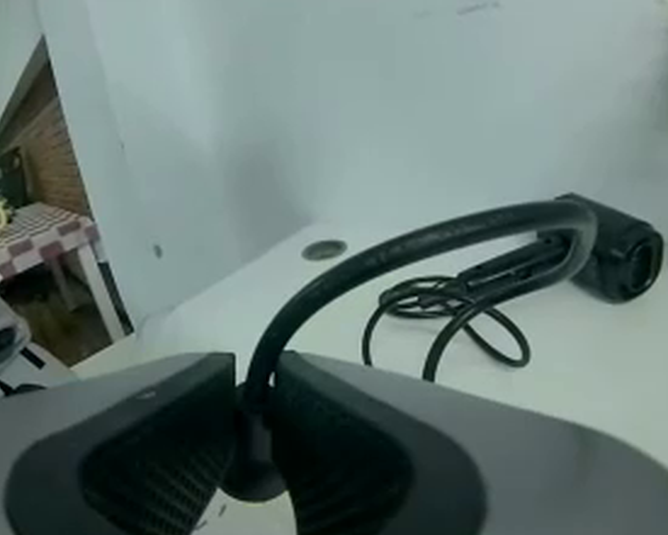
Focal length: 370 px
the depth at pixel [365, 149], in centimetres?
54.2 centimetres

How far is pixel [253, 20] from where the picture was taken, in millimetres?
528 millimetres

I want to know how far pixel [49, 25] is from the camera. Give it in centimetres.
63.9 centimetres

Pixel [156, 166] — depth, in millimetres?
666 millimetres

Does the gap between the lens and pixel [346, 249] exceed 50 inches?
no

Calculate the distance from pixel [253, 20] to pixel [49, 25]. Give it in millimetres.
650 millimetres

